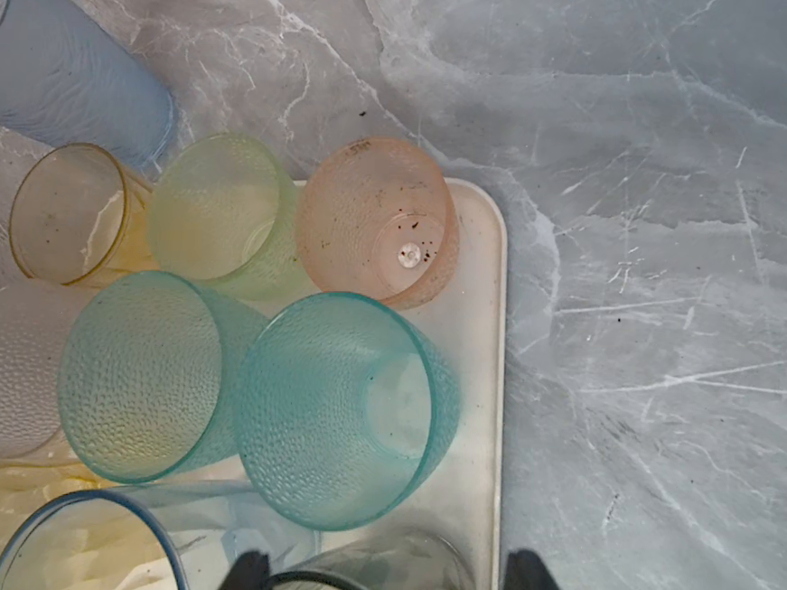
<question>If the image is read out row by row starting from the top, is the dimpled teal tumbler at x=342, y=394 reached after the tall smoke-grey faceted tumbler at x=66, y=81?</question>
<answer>yes</answer>
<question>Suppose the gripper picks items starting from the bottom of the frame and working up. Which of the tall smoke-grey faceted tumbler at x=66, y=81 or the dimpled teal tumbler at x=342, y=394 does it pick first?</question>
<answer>the dimpled teal tumbler</answer>
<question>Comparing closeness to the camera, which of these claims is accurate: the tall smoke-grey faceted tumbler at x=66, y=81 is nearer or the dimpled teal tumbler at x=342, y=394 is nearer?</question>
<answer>the dimpled teal tumbler is nearer</answer>
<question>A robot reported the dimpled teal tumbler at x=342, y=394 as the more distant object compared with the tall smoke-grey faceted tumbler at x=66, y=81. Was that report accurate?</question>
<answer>no</answer>
